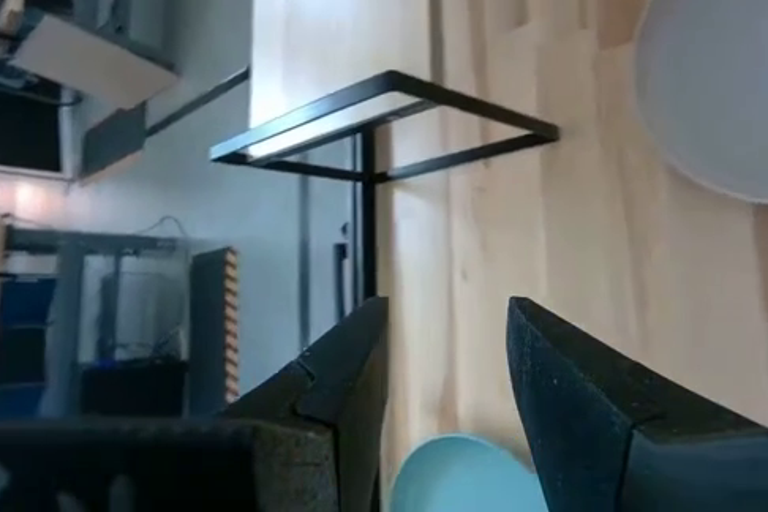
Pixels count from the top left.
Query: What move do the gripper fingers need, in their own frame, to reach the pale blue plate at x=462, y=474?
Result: right: 34 millimetres, then down: 277 millimetres, then forward: 231 millimetres
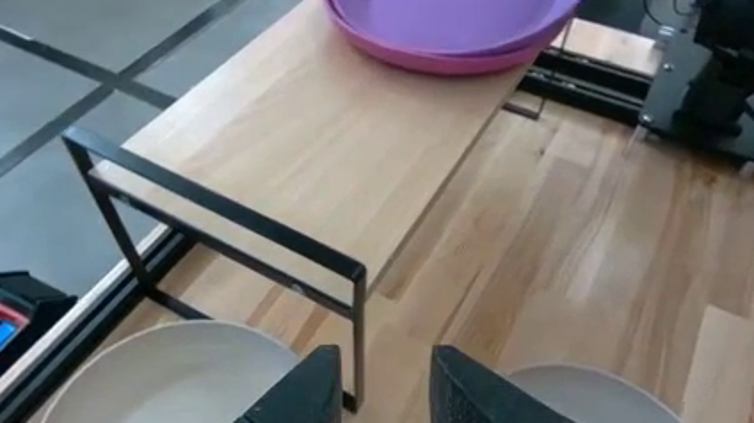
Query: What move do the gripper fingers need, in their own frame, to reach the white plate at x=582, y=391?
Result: right: 168 millimetres, then down: 173 millimetres, then forward: 272 millimetres
